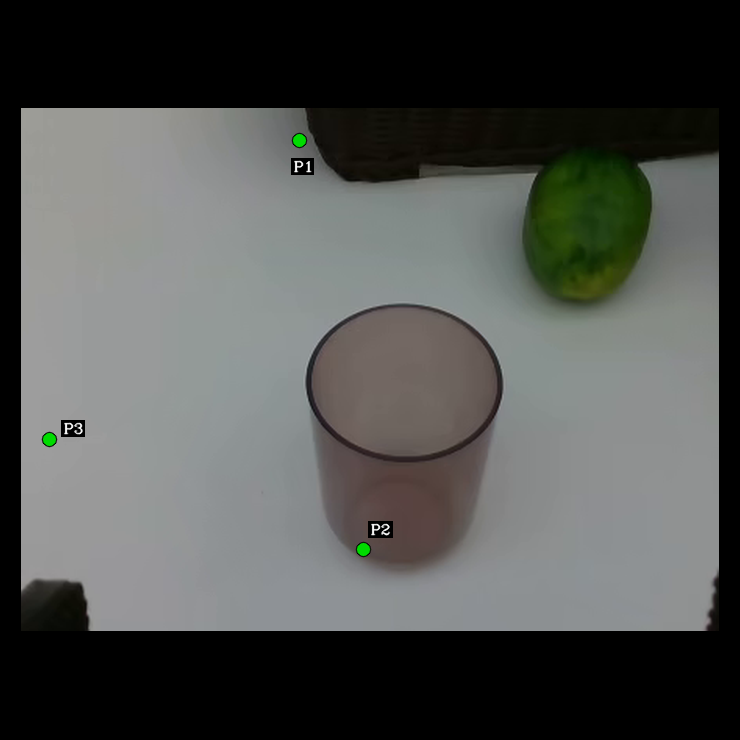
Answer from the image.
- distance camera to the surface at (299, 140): 56.7 cm
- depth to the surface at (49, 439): 44.4 cm
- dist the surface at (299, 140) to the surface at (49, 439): 23.6 cm
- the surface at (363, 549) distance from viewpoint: 39.6 cm
